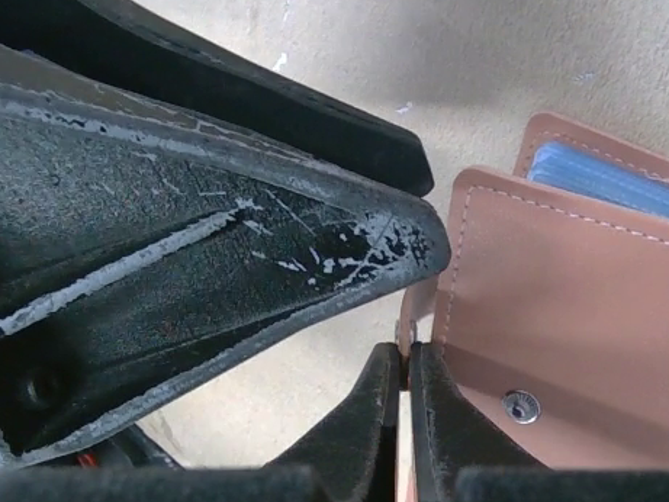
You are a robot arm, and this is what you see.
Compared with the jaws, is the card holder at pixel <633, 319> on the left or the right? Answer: right
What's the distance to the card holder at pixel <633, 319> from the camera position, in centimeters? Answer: approx. 12.9 cm
